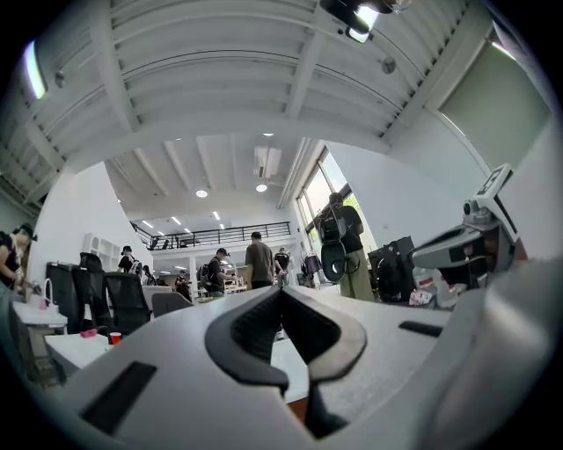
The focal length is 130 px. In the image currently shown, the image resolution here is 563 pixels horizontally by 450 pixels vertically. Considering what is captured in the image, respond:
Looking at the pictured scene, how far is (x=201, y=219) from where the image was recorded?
6.74 meters

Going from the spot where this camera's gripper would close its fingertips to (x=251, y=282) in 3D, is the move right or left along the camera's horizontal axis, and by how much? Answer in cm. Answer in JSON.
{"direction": "left", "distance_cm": 41.0}

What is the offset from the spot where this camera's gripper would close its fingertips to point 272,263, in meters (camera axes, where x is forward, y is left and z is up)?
(1.843, 0.142, -0.563)

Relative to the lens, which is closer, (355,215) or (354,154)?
(355,215)

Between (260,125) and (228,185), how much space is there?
6425mm

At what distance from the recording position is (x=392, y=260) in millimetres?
1524

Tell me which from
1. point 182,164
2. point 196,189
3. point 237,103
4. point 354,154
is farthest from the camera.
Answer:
point 196,189

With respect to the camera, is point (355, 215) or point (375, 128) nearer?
point (355, 215)

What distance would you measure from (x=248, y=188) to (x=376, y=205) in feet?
21.17

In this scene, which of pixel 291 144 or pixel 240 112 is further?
pixel 291 144

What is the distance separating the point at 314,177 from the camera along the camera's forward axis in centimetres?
546.3

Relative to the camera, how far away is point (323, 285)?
521.0cm

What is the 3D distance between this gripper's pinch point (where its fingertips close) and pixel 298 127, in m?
1.79

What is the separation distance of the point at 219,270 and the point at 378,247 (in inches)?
132.60

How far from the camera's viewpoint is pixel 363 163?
2.66 meters

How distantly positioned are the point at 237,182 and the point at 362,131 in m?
6.28

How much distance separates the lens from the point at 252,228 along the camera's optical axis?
23.323ft

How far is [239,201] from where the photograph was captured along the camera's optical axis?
7275 millimetres

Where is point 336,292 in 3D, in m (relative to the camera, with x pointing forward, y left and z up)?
(3.468, -1.629, -2.052)

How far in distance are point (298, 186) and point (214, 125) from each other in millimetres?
5465

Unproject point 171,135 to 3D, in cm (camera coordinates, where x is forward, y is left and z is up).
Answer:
(105.3, 120.2, 96.2)

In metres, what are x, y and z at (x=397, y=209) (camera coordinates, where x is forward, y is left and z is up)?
(2.072, -2.241, 0.254)

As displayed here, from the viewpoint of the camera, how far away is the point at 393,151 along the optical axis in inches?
74.27

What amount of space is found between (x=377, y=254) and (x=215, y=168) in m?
6.92

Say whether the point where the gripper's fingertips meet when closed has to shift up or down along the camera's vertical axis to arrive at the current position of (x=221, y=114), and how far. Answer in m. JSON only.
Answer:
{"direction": "up", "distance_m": 1.276}

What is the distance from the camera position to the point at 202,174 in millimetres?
5845

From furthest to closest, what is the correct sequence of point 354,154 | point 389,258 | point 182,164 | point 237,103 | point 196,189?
point 196,189
point 182,164
point 354,154
point 389,258
point 237,103
